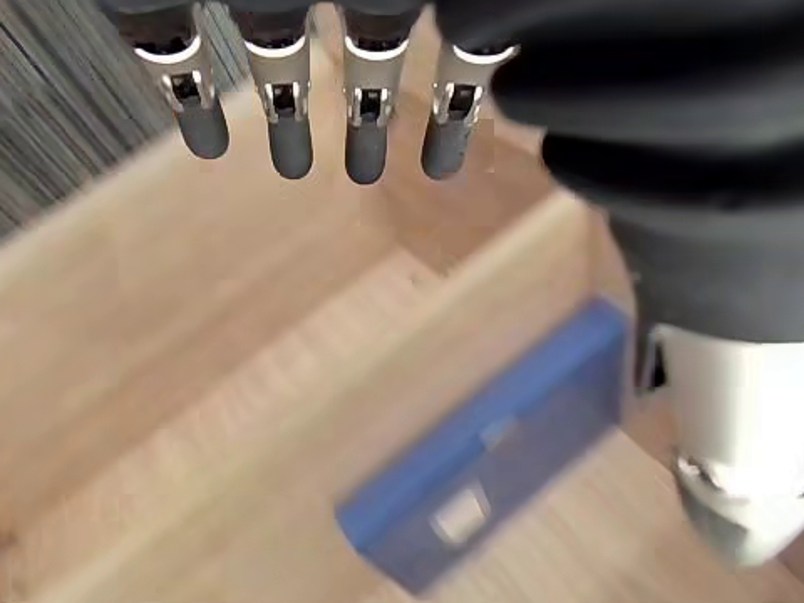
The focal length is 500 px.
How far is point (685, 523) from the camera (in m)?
0.529
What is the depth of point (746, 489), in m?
0.111
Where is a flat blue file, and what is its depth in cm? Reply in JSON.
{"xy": [484, 454], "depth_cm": 42.1}
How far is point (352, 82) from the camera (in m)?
0.142
